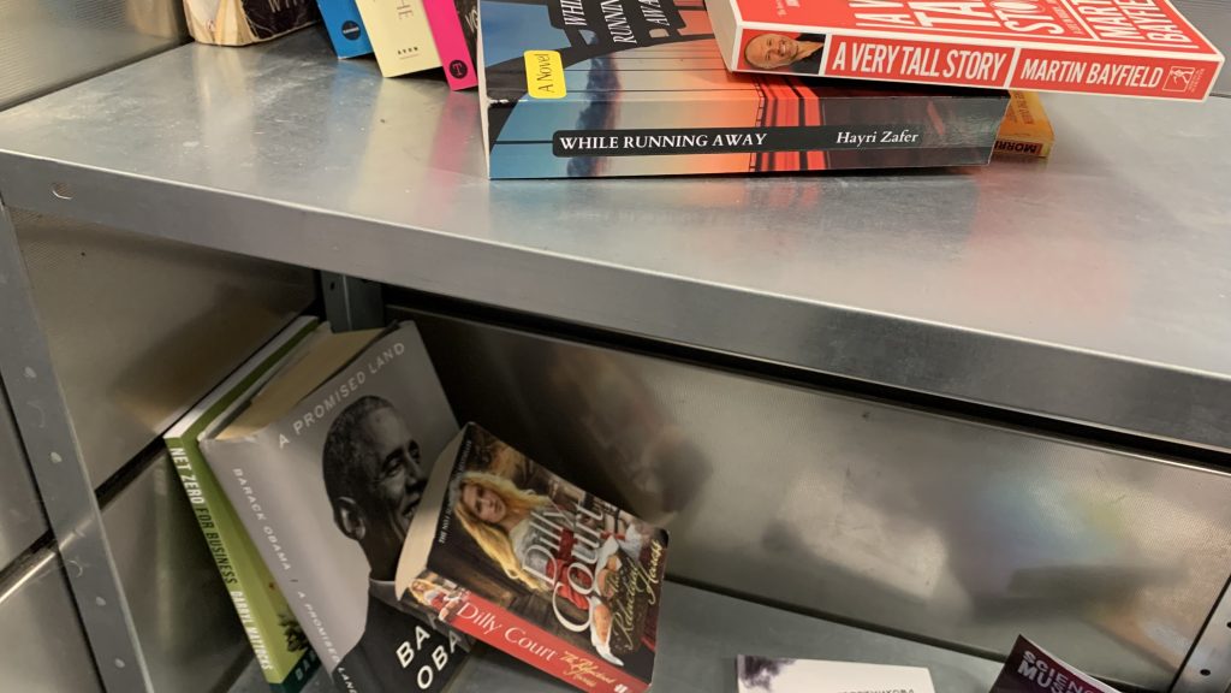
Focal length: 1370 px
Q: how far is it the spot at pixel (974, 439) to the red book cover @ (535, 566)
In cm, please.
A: 31.1 cm
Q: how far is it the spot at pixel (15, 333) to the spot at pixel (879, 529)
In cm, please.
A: 59.0 cm
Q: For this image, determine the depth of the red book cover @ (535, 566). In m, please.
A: 0.931 m
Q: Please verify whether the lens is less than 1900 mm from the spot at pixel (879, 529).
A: Yep
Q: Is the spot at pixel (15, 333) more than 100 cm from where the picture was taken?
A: Nope
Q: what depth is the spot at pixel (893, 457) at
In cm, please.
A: 95.7 cm
